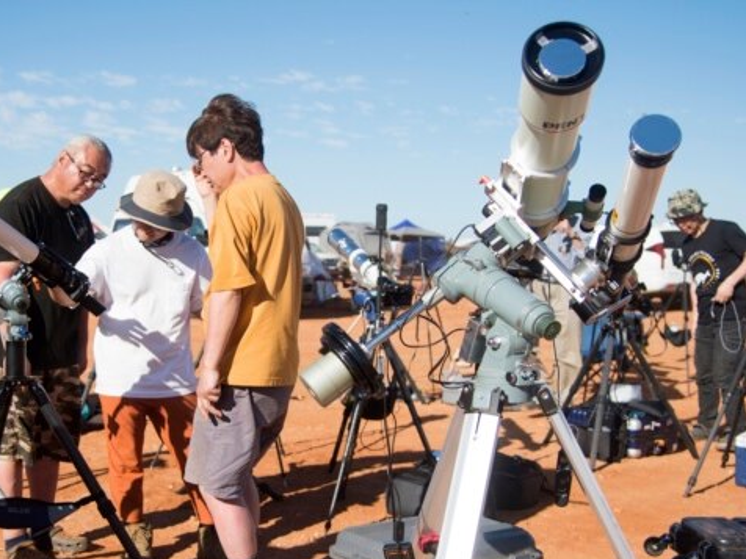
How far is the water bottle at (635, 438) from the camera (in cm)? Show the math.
Edge pixels: (634, 412), (634, 458)
Physical size ~ 38.1 cm
Size in the image = 458 - 412 = 46 px
Focal length ~ 860 px
Distance from the camera = focal length * physical size / size in the image = 860 * 38.1 / 46 = 712.3 cm
